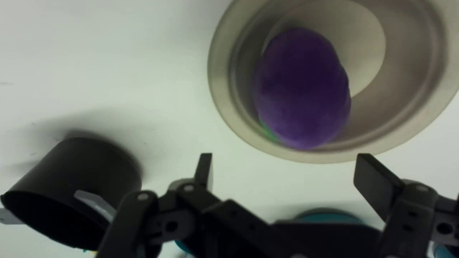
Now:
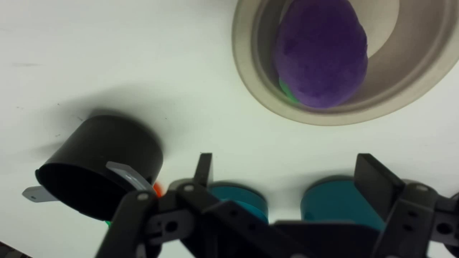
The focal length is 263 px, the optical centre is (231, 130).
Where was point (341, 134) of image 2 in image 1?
[327, 168]
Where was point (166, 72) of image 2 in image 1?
[144, 98]
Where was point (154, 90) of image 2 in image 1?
[132, 115]
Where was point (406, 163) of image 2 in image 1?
hidden
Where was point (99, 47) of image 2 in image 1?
[74, 70]
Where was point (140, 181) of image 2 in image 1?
[109, 212]
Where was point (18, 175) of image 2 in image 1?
out of view
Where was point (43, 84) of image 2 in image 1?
[17, 103]
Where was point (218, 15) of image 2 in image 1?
[198, 45]
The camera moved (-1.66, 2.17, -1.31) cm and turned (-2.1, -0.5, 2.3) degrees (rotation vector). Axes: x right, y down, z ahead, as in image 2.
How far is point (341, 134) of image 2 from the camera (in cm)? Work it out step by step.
Same point in image 1: (327, 168)
Lens distortion: small
With the camera's turn undone = (327, 168) rotated by (2.1, 0.5, -2.3) degrees = (330, 154)
Parallax in y = 154 - 134 = 20 px
Pixels from centre = 154 - 130 = 24 px
Depth = (focal length · move down - pixels from centre · move ahead) / parallax = (263 · 2.17 - 24 · (-1.31)) / 20 = (570.71 - (-31.44)) / 20 = 602.15 / 20 = 30.1 cm
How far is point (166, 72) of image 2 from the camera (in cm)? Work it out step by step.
Same point in image 1: (144, 98)
Lens distortion: small
With the camera's turn undone = (144, 98) rotated by (2.1, 0.5, -2.3) degrees = (145, 92)
Parallax in x = 145 - 166 = -21 px
Pixels from centre = 145 - 231 = -86 px
Depth = (focal length · move right - pixels from centre · move ahead) / parallax = (263 · (-1.66) - (-86) · (-1.31)) / (-21) = (-436.58 - 112.66) / (-21) = -549.24 / (-21) = 26.2 cm
